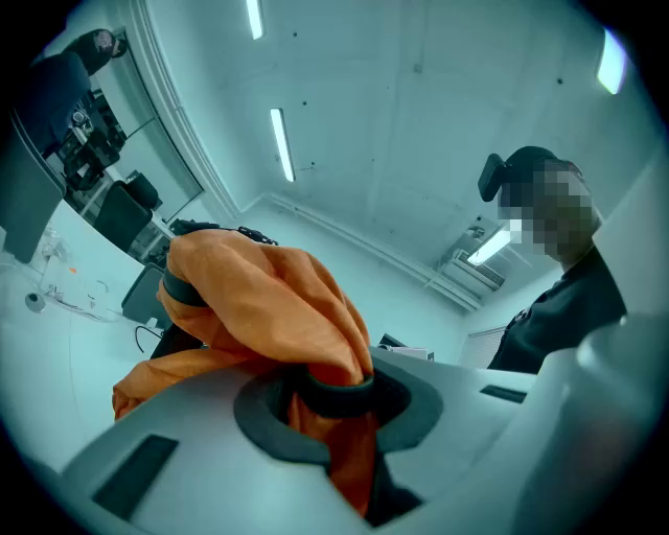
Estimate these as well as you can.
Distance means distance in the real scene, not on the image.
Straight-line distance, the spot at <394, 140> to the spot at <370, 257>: 178.0 centimetres.
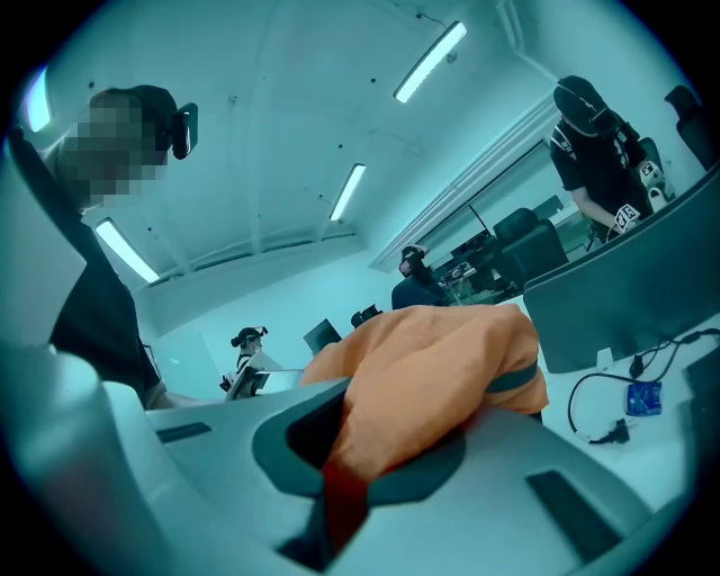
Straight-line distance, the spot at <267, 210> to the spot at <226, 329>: 209.5 centimetres.
